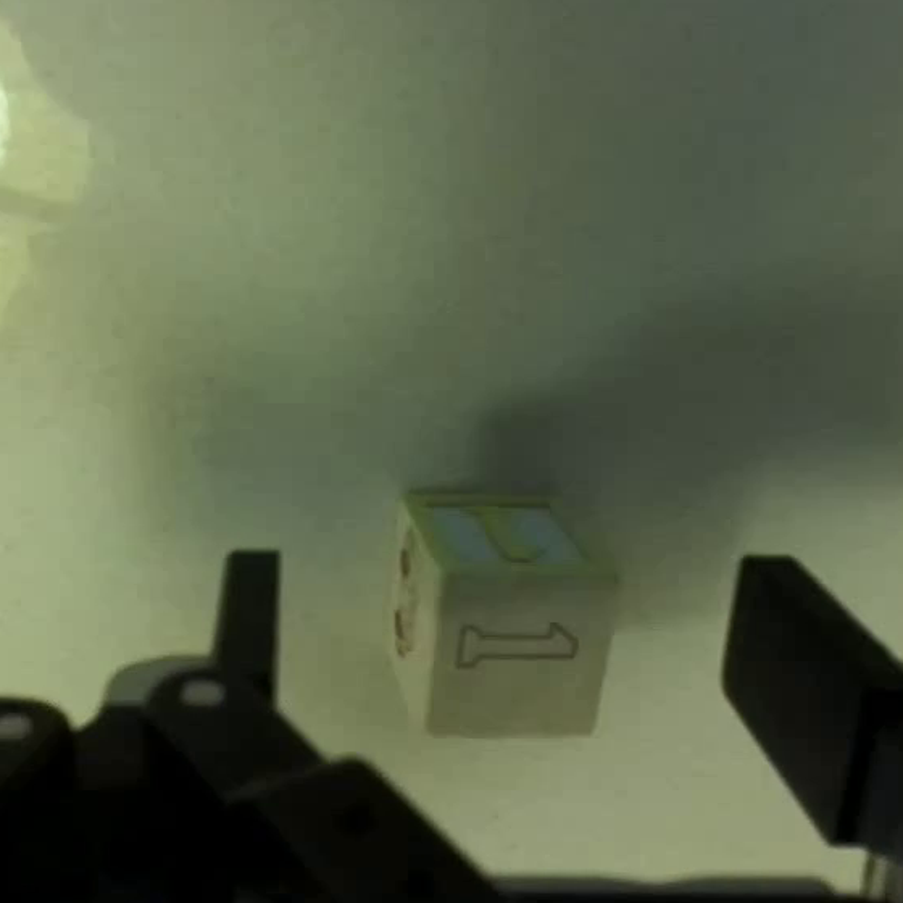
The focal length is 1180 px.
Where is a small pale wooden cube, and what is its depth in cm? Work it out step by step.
Position in the image: (505, 587)
Endpoints: (498, 736), (508, 497)
Size in pixels = √((508 - 498)² + (736 - 497)²) = 239 px
Actual size ≈ 3.9 cm
Depth = focal length · actual size / size in pixels = 1180 · 3.9 / 239 = 19.3 cm
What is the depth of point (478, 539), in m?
0.19
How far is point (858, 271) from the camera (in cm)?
19.2
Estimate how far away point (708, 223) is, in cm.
18.6
